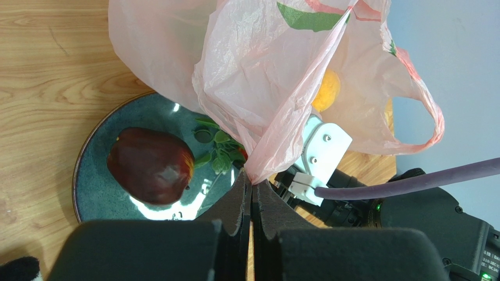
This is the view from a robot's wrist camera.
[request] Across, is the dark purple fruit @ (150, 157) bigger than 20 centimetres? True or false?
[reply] False
